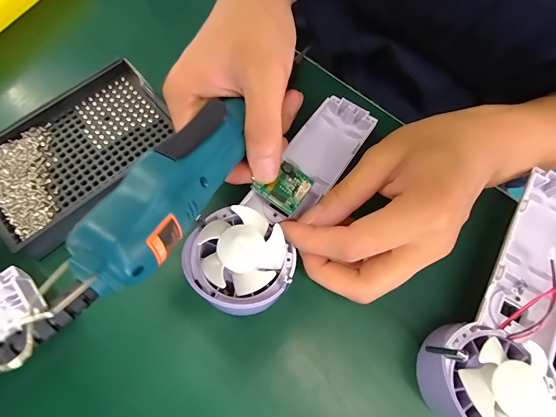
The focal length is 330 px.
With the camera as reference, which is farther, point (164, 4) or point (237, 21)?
point (164, 4)

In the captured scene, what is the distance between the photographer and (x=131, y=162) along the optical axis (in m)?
0.241

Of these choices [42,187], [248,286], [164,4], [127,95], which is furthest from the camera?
[164,4]

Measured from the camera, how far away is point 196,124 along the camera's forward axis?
0.164 m

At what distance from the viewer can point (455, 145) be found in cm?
18.3

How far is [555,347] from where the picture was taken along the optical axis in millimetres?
180

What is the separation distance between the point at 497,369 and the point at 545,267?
83 mm

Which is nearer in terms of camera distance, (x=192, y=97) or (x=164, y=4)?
(x=192, y=97)

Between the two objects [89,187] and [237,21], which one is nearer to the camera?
[237,21]

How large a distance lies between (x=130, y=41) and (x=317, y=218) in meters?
0.347

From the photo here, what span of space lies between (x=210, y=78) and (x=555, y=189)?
9.21 inches

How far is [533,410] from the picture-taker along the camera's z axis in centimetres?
15.6

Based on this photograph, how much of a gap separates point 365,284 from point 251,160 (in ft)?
0.309

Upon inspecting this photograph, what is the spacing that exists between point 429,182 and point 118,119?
22.3 centimetres

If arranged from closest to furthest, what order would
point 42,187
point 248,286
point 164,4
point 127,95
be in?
point 248,286 < point 42,187 < point 127,95 < point 164,4

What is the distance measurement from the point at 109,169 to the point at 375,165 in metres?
0.184

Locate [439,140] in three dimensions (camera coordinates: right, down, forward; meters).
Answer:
(0.092, -0.039, 0.186)

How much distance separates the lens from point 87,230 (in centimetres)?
12.6

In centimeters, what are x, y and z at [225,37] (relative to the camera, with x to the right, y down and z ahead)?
(-3.0, -9.8, 18.7)

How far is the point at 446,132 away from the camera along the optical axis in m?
0.190

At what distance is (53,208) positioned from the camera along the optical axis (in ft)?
0.735

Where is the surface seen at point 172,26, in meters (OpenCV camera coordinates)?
(-0.133, -0.231, 0.415)

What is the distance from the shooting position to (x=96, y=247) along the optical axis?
0.126m
